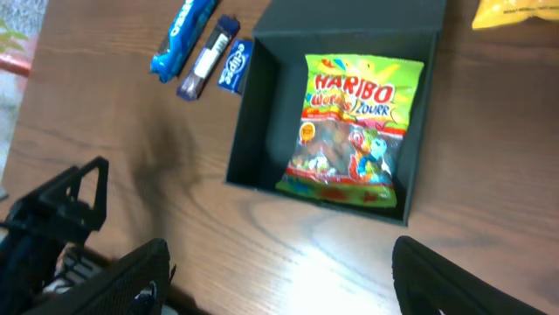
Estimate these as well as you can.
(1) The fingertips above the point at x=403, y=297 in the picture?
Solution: yes
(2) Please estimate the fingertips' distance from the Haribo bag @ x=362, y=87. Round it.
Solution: 28 centimetres
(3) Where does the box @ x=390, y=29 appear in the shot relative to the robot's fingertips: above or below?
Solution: above
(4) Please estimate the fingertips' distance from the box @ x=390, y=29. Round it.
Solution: 26 centimetres
